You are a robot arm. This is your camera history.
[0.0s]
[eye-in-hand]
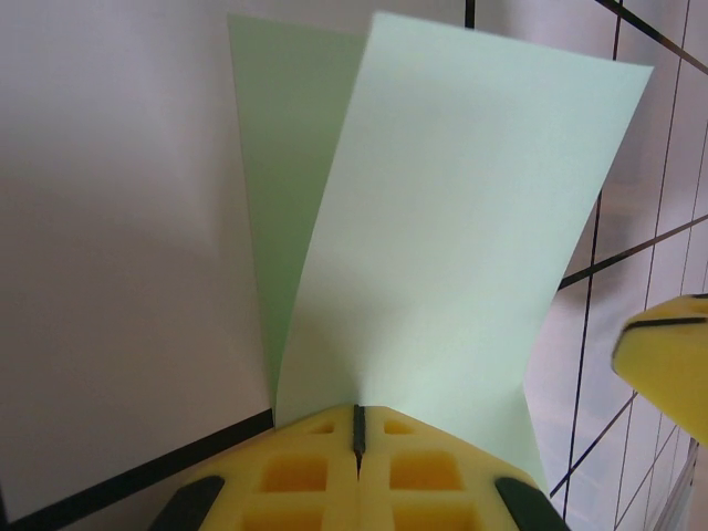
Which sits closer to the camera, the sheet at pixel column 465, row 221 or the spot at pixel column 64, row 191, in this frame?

The spot at pixel column 64, row 191

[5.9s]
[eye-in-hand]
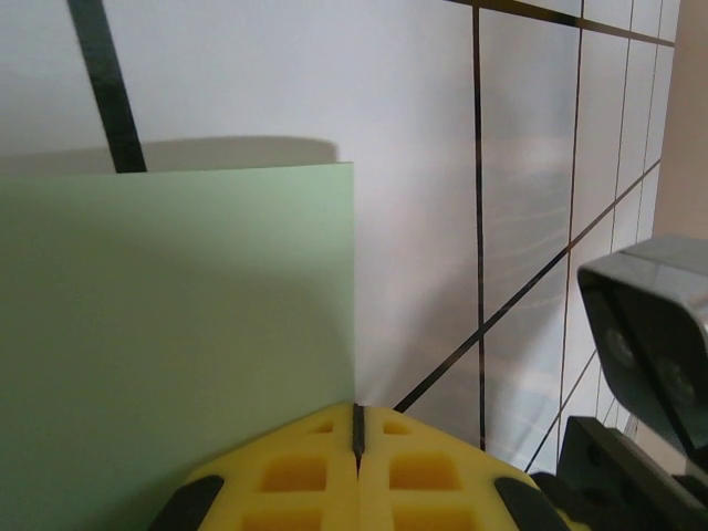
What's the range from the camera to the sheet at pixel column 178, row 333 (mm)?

Around 63 mm

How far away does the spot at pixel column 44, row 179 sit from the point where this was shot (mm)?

Around 48 mm

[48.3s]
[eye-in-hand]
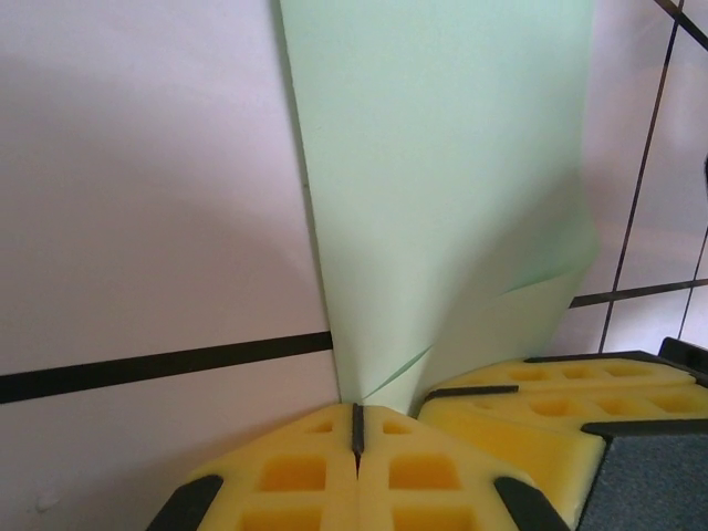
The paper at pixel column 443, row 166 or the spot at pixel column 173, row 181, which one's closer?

The spot at pixel column 173, row 181

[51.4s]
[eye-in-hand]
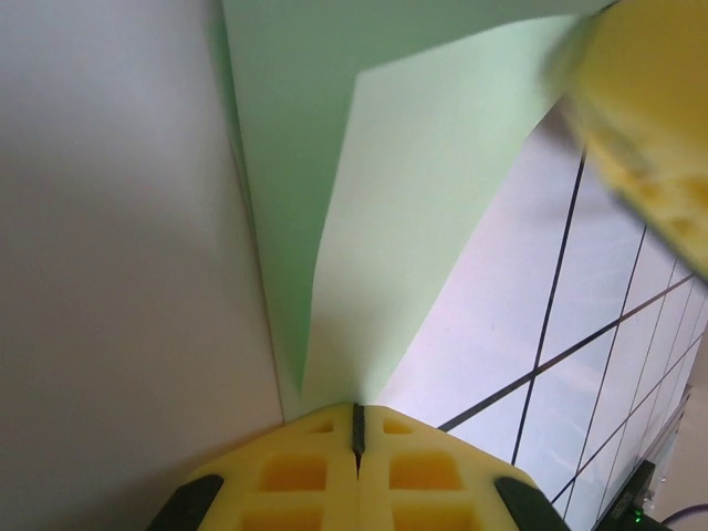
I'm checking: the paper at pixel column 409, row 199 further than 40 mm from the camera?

Yes

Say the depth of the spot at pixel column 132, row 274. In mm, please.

Around 57 mm

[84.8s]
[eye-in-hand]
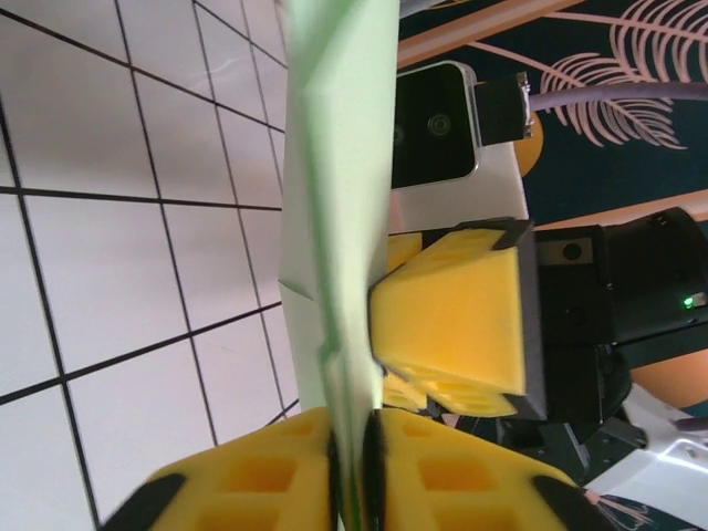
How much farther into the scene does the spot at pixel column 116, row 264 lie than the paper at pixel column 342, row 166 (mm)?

Around 198 mm

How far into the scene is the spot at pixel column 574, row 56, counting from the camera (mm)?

Around 646 mm

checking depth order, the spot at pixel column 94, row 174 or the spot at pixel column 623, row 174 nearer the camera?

The spot at pixel column 94, row 174

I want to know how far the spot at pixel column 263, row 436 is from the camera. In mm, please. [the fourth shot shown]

Around 77 mm

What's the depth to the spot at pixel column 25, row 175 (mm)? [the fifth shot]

Around 229 mm

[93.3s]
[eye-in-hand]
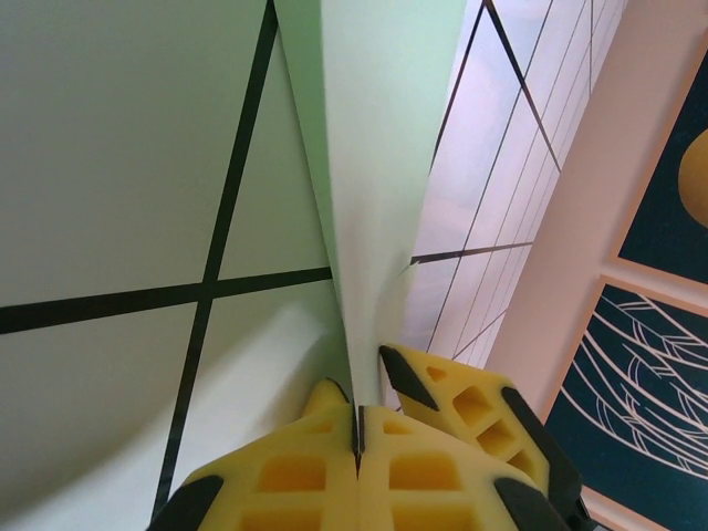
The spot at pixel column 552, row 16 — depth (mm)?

Around 243 mm

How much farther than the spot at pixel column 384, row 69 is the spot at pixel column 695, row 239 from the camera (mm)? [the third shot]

Around 133 mm

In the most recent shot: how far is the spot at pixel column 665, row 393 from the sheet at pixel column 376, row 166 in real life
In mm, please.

Around 685 mm

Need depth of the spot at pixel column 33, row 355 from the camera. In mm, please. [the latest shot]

Around 61 mm

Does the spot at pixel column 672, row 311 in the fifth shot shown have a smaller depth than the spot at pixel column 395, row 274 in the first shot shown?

No

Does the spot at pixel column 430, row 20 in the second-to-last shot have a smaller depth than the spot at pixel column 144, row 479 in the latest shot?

No

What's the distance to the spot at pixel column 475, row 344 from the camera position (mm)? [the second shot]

Around 147 mm

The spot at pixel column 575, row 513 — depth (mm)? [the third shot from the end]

Around 289 mm

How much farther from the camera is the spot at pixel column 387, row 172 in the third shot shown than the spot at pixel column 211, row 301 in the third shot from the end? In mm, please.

21 mm

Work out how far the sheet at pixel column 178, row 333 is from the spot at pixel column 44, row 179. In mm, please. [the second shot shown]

Around 26 mm

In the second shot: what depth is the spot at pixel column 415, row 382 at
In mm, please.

Around 120 mm

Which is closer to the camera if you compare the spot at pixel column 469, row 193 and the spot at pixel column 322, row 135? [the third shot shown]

The spot at pixel column 322, row 135

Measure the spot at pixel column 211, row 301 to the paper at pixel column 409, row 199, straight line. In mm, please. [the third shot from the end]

Around 34 mm

